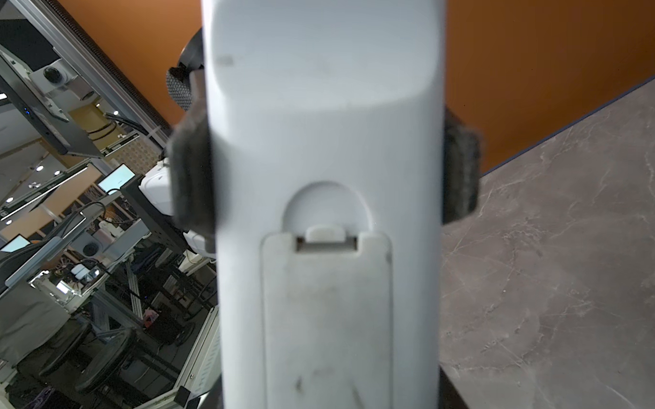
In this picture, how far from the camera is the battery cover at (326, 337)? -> ~6.5 cm
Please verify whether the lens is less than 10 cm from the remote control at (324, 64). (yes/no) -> Yes
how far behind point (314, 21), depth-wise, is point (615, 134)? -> ~39.1 cm
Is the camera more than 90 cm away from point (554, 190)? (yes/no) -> No
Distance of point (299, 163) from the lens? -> ~6.2 cm
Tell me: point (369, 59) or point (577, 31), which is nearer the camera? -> Point (369, 59)
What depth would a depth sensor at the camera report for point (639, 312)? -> ~29.2 cm
